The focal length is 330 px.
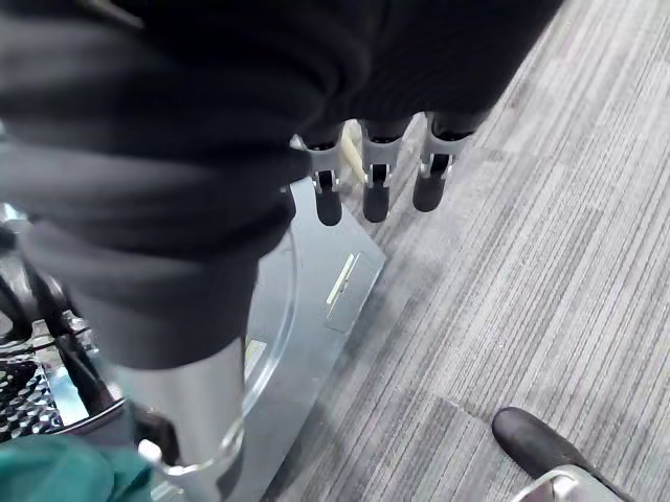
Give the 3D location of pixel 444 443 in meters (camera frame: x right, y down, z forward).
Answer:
(0.195, 0.276, 0.517)

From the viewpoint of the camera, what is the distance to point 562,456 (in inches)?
15.58

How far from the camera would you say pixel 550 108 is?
2.157 feet

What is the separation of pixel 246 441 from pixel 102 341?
20.03 inches

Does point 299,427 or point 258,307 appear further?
point 299,427

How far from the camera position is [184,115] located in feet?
0.157

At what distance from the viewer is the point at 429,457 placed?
519mm

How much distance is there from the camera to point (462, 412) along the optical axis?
522mm

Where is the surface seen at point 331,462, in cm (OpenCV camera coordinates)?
(2.1, 34.7, 58.7)

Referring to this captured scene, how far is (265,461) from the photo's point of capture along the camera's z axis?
1.877ft

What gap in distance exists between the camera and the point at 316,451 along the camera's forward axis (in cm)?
60.6

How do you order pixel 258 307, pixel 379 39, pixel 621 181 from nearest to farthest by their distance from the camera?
pixel 379 39, pixel 258 307, pixel 621 181

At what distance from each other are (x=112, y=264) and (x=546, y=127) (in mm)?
805

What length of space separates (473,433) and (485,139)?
0.570 m

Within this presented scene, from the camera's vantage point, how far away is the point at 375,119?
9.1 cm

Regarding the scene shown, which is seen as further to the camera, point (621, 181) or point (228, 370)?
point (621, 181)

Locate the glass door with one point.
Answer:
(304, 313)

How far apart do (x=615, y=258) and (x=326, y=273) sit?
44.5cm
